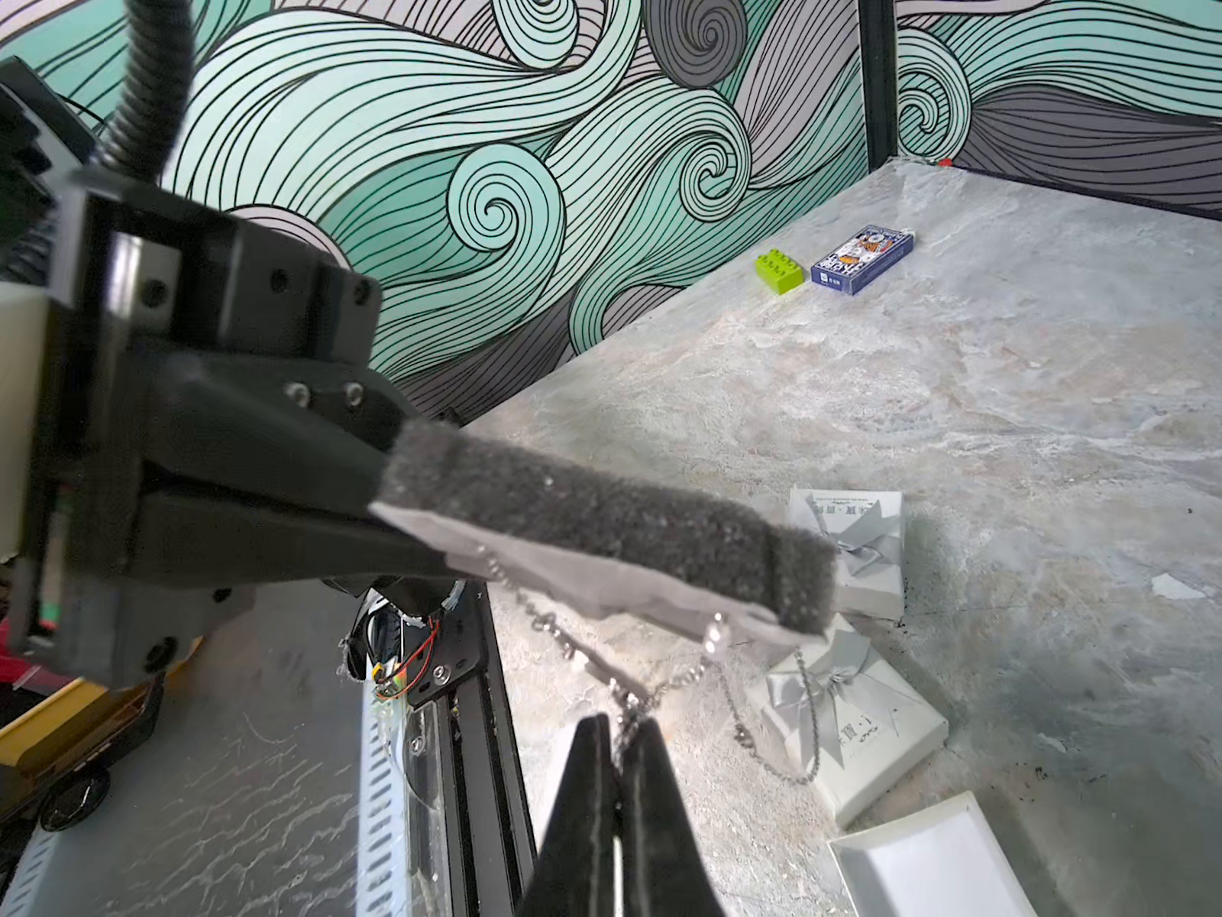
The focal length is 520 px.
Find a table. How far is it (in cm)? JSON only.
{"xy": [1055, 413], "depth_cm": 39.2}
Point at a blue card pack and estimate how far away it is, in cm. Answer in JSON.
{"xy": [861, 258], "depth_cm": 58.7}
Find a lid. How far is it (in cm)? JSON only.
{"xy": [849, 715], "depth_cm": 30.5}
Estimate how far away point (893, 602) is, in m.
0.340
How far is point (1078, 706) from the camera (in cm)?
27.7
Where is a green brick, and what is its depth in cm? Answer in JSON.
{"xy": [779, 270], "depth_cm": 62.5}
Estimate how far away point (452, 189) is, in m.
0.605
